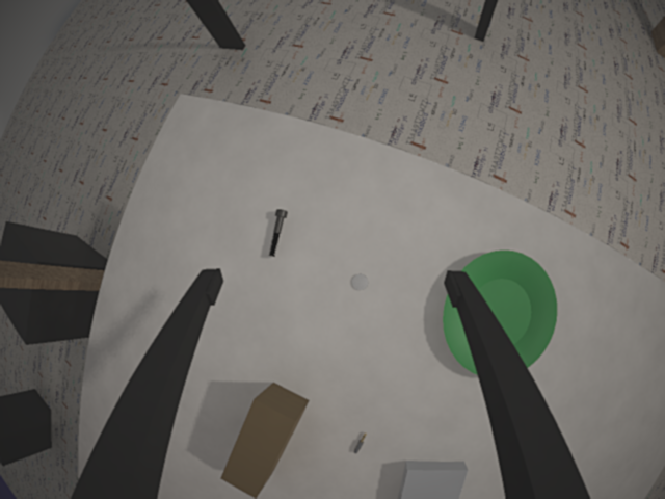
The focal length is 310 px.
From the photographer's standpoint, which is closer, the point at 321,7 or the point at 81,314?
the point at 81,314

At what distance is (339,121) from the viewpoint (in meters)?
1.253

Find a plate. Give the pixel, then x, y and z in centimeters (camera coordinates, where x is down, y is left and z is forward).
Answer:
(511, 303), at (6.7, -22.3, 33.9)

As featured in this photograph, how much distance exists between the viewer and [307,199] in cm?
39.8

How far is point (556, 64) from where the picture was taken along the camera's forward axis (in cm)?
111.9

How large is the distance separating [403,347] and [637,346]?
388 millimetres

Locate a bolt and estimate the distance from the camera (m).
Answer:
(277, 230), 0.387 m

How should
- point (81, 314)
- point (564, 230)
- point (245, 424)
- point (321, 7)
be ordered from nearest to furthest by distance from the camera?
point (245, 424), point (564, 230), point (81, 314), point (321, 7)

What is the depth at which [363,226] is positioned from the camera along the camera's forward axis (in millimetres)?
383

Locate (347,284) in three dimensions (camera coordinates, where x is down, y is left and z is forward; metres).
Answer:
(0.043, -0.018, 0.378)

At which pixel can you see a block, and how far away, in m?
(263, 438), 0.305 m

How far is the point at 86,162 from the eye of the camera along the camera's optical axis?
1507 mm

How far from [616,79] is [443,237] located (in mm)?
1898

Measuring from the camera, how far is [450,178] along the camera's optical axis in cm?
37.2

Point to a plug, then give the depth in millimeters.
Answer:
(360, 444), 345 millimeters

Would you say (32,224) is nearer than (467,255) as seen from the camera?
No

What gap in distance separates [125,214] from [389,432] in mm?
529

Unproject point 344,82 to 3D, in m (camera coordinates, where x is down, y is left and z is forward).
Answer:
(-0.757, -0.054, 1.272)

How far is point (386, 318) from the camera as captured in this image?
36.6 centimetres

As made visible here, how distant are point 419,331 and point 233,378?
256mm

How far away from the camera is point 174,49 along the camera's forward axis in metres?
1.492
